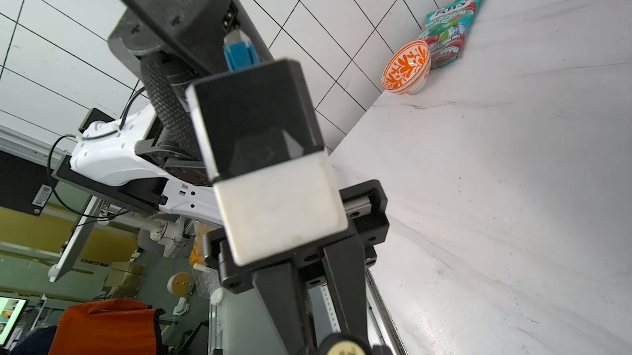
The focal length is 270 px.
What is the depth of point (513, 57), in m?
0.47
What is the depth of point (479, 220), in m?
0.41
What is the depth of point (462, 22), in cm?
55.1
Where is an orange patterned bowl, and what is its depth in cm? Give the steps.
Position in the image: (403, 79)
Endpoints: (399, 94), (415, 40)
Apparent size = √((415 − 399)² + (94 − 40)²) = 56 px
Actual size ≈ 12.0 cm
Distance from the camera = focal length × actual size ÷ apparent size = 270 × 12.0 ÷ 56 = 57.9 cm
